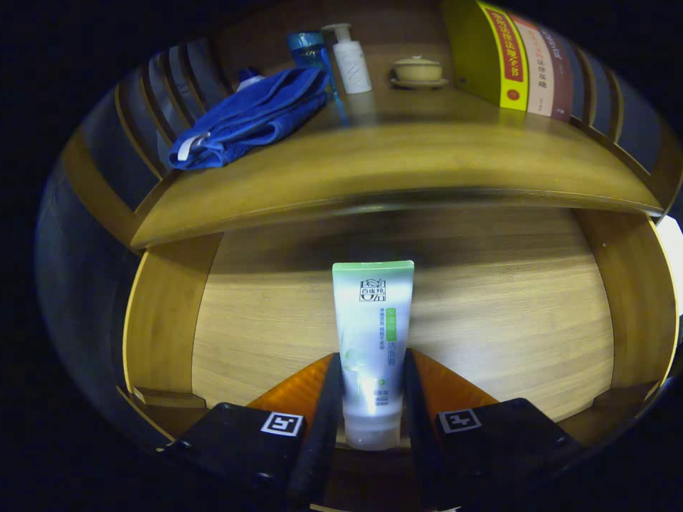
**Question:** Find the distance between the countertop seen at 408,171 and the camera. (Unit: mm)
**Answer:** 115

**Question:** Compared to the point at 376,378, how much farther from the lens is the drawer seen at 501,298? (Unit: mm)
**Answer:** 70

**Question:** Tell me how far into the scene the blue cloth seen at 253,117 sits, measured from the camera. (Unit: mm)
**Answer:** 155

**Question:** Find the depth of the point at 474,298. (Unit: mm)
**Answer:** 186

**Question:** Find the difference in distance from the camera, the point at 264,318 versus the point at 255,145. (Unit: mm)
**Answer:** 46

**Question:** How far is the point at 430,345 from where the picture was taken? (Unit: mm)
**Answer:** 174

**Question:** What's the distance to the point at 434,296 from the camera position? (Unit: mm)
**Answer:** 199

